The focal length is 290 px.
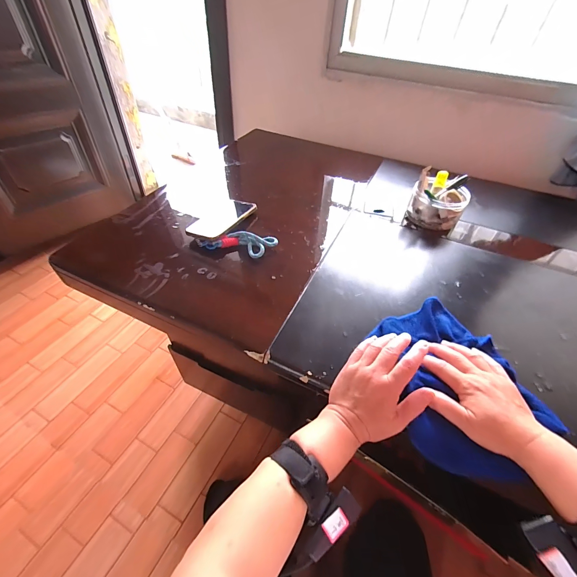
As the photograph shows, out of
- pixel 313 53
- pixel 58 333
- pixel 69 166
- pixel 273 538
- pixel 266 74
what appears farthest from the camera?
pixel 69 166

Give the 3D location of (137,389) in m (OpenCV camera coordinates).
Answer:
(-0.585, 0.391, 1.131)

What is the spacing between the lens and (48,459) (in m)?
0.954

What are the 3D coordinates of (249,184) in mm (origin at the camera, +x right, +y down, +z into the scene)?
(-153, -404, 1137)

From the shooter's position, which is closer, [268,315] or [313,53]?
[268,315]

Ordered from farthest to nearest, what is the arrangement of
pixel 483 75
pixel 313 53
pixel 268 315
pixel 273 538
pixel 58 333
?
pixel 58 333
pixel 313 53
pixel 483 75
pixel 268 315
pixel 273 538

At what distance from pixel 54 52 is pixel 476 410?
199.3 cm

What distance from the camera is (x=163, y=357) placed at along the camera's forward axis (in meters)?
1.206

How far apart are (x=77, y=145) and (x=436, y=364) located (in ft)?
6.317

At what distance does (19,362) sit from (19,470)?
45.6cm

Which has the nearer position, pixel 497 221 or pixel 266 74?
pixel 497 221

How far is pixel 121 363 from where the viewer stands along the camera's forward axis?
1.184 meters

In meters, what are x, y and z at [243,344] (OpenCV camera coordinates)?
(-0.068, 0.085, 0.439)

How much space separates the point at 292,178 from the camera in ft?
3.578

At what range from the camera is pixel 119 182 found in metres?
1.820

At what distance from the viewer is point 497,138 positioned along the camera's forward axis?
88.0 cm

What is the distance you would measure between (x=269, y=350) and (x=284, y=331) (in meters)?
0.039

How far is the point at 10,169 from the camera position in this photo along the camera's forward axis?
4.553ft

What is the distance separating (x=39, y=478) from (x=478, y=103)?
5.728ft

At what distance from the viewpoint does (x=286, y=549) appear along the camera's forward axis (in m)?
0.275

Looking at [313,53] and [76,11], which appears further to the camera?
[76,11]

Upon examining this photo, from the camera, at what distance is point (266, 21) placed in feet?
3.204

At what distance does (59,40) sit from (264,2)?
102.8cm
